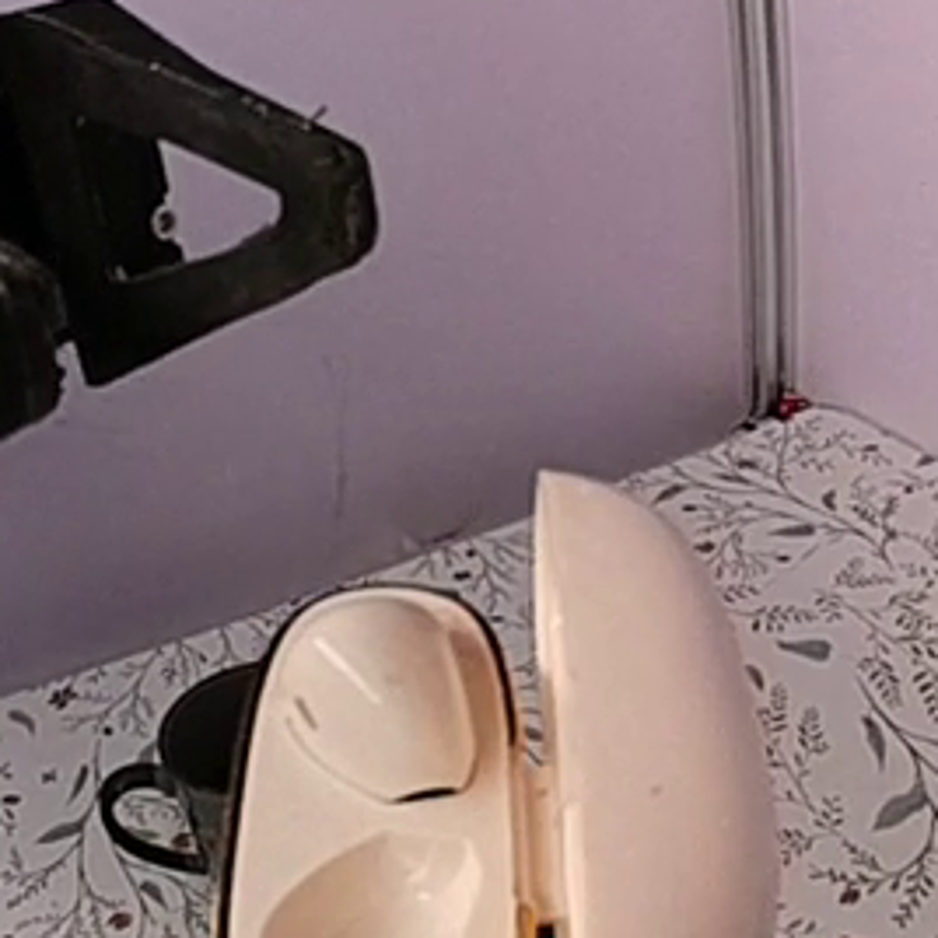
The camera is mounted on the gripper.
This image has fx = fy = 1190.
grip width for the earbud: 1.3 centimeters.
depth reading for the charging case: 7.8 centimeters.
